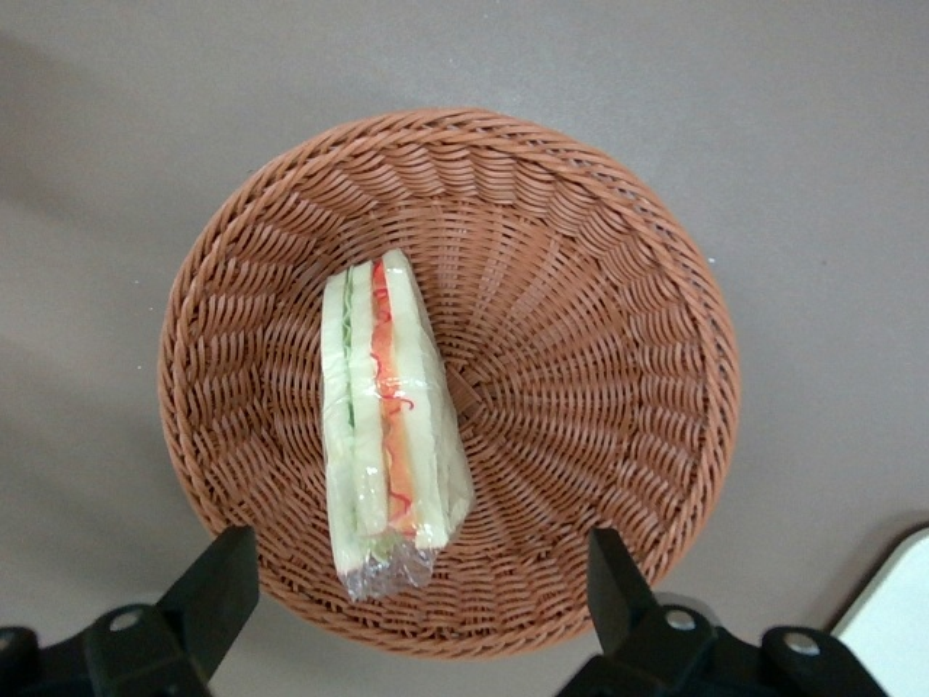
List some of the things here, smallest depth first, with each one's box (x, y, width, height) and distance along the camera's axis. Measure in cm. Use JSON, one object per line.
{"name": "wrapped sandwich", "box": [321, 250, 152, 350], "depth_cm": 22.9}
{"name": "brown wicker basket", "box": [160, 109, 579, 549], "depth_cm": 30.9}
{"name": "white plastic object", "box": [833, 529, 96, 168], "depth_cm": 36.1}

